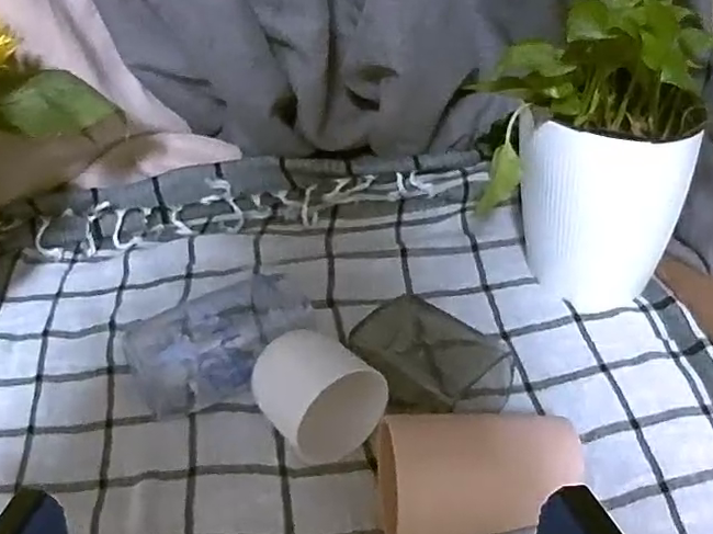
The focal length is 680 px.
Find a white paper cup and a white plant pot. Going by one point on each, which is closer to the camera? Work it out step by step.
White paper cup: at (324, 398), depth ~ 38.5 cm
White plant pot: at (604, 200), depth ~ 42.4 cm
Depths: 38.5 < 42.4
Closer to the camera: white paper cup
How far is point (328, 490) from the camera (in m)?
0.401
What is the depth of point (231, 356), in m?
0.430
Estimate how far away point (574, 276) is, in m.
0.487
